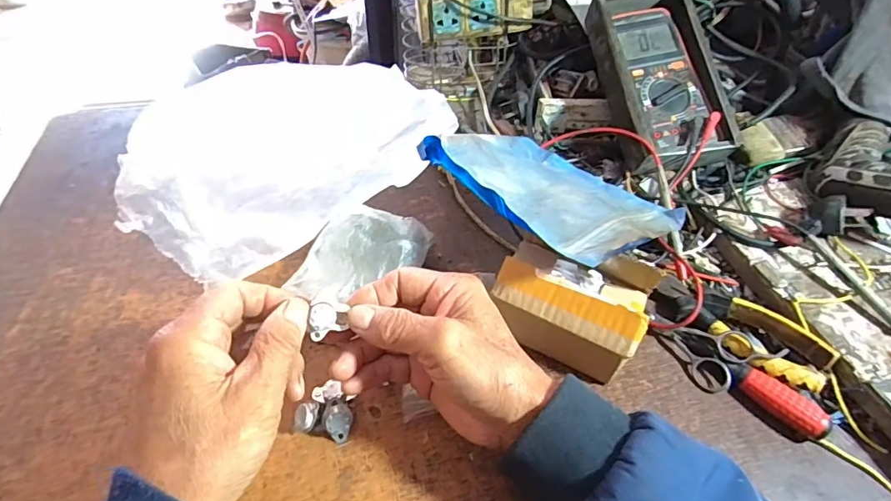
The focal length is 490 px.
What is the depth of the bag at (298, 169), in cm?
47.1
